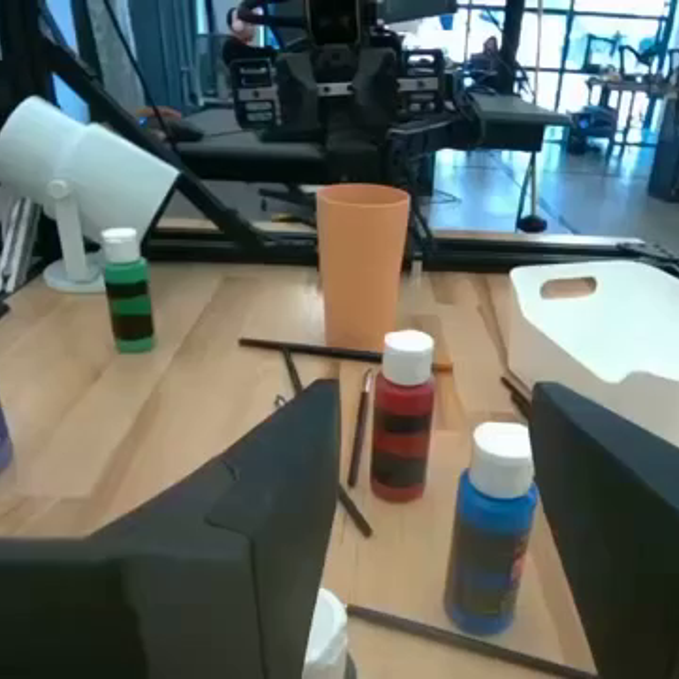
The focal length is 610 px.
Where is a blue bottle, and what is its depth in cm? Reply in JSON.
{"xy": [491, 529], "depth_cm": 24.9}
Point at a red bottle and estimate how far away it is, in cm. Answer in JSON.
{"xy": [406, 415], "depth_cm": 33.2}
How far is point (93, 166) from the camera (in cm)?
57.2
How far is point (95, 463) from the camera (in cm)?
37.7
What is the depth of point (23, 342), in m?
0.52
